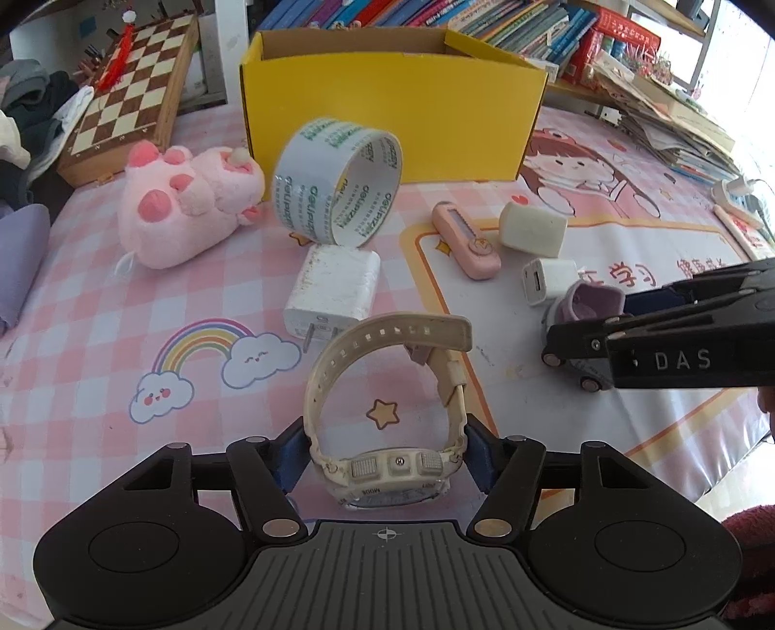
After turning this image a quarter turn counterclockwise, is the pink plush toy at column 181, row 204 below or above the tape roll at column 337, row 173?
below

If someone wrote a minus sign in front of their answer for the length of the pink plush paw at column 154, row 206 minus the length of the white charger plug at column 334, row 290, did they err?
no

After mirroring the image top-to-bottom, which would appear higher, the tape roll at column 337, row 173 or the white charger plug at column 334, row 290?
the white charger plug

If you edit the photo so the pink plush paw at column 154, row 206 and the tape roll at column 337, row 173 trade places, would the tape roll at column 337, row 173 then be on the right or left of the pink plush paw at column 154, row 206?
left

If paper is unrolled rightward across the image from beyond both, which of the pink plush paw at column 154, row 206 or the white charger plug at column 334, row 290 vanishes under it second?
the white charger plug

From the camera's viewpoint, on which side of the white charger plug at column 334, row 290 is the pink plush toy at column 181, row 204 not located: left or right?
right

